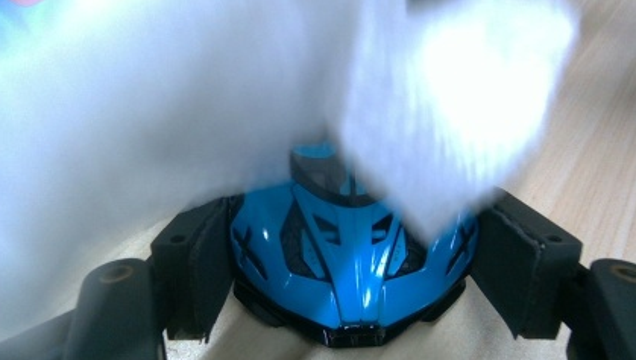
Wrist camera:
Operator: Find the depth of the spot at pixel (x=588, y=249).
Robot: ~0.107 metres
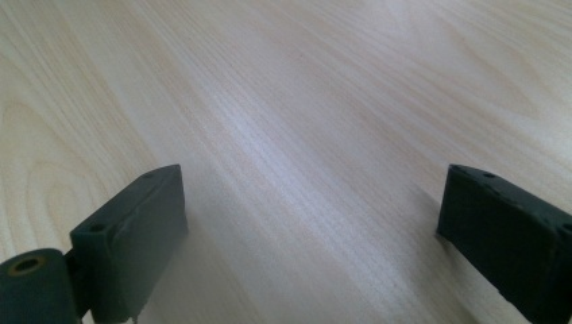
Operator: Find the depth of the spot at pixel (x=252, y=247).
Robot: ~0.097 metres
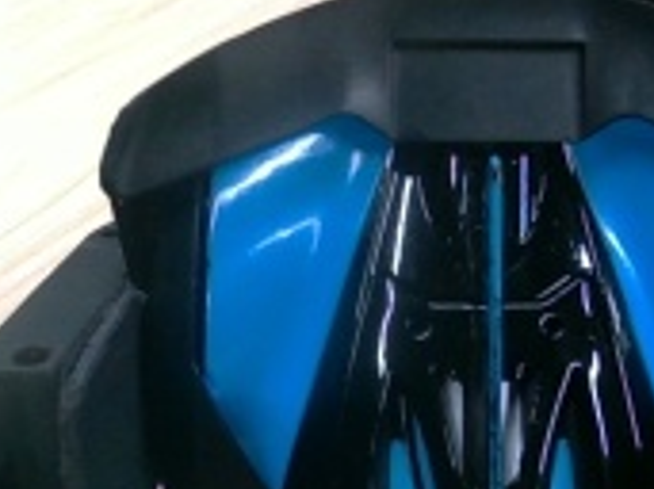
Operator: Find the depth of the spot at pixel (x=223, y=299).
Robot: ~0.076 metres
